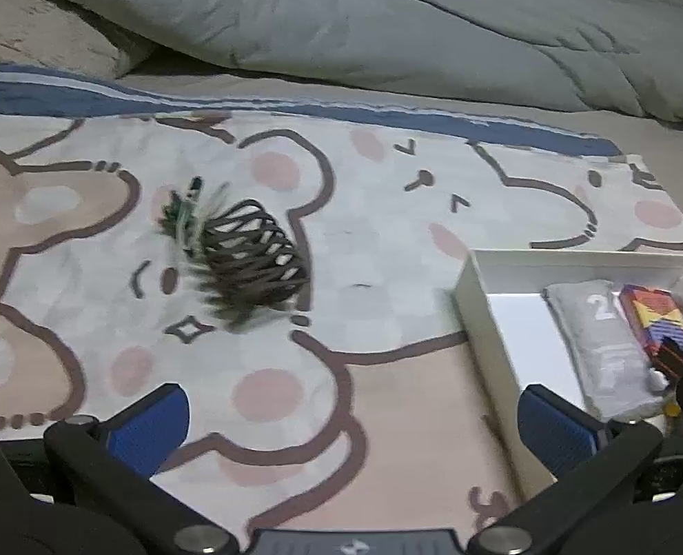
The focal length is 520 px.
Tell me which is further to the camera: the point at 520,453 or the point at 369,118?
the point at 369,118

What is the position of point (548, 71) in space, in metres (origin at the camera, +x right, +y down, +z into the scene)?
(0.322, -0.321, 0.713)

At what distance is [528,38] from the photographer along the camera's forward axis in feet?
2.280

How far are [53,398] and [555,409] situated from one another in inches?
11.80

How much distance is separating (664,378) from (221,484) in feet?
1.109

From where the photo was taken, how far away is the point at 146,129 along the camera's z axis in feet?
1.567

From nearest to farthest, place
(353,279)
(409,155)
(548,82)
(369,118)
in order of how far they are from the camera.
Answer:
(353,279) < (409,155) < (369,118) < (548,82)

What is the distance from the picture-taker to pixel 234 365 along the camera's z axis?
338 mm

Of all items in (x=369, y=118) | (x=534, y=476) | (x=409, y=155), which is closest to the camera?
(x=534, y=476)

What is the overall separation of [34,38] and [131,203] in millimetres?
276

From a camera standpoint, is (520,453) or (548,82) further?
(548,82)

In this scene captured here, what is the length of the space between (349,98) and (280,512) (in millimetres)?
521

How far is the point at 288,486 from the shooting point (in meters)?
0.283

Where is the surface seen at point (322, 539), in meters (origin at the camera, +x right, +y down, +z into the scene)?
(-0.003, 0.035, 0.063)

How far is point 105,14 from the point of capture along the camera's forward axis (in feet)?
1.751

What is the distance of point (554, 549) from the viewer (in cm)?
5.9

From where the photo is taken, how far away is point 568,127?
70.4 cm

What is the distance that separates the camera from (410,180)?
0.498m

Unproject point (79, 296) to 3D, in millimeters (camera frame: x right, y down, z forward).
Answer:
(-198, 15, 355)

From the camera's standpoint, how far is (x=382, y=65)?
2.140ft

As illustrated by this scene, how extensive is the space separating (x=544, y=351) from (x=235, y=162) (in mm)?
320

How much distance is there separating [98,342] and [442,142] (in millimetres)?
396
